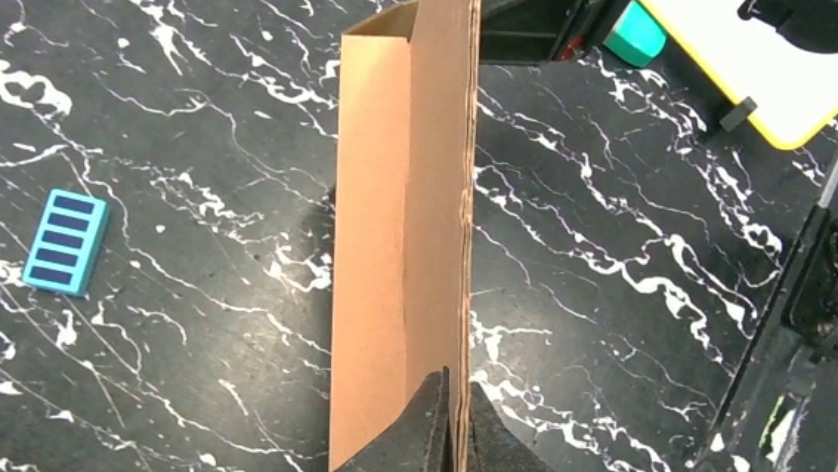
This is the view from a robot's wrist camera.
Question: Order the cardboard seen at (376, 286) and the small blue striped block by distance to the camera: which is closest? Format: JSON
Answer: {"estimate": "cardboard"}

Question: How long is the small blue striped block, measured along its longest visible side? In centimeters, please. No need to be exact. Format: JSON
Answer: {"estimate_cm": 6}

